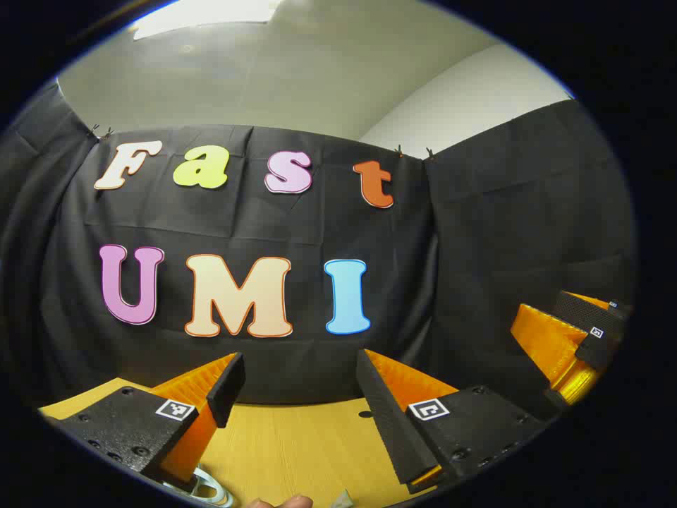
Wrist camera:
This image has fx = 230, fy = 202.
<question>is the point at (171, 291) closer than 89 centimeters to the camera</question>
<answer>yes</answer>
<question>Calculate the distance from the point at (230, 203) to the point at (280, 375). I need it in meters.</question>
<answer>Just about 0.674 meters.</answer>
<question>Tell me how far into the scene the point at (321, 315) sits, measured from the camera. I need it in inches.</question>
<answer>Somewhere near 27.5 inches.</answer>
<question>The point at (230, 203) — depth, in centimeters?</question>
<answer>It's 69.7 centimeters away.</answer>
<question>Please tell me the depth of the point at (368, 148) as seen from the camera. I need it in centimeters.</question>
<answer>About 103.2 centimeters.</answer>
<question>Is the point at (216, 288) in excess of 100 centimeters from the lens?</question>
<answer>no</answer>
